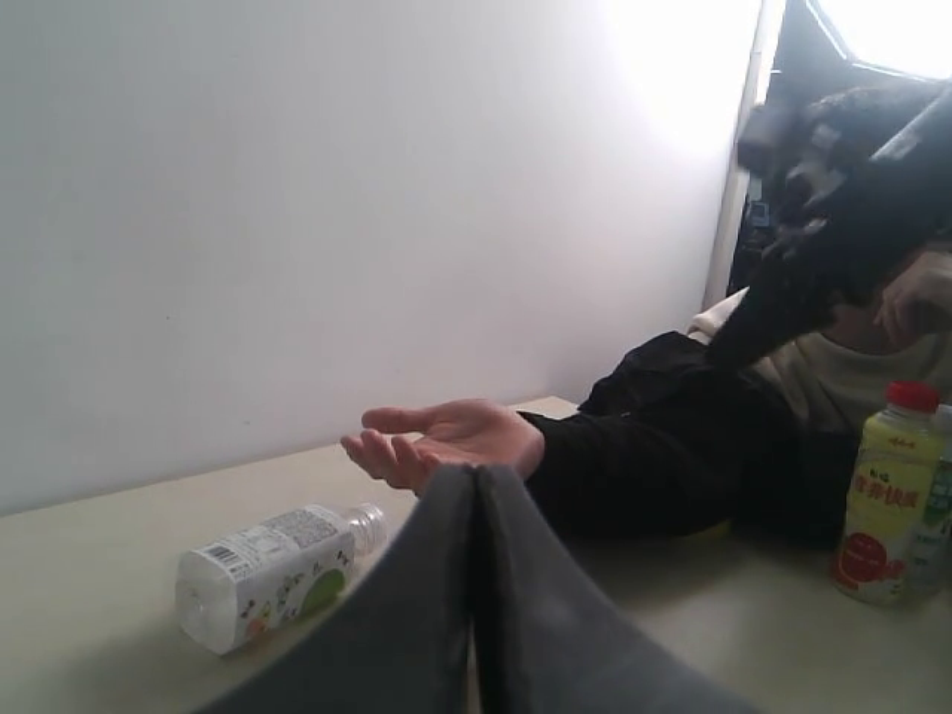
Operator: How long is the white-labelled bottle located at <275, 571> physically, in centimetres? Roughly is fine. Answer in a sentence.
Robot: In real life, the white-labelled bottle located at <275, 571> is about 17 cm long.
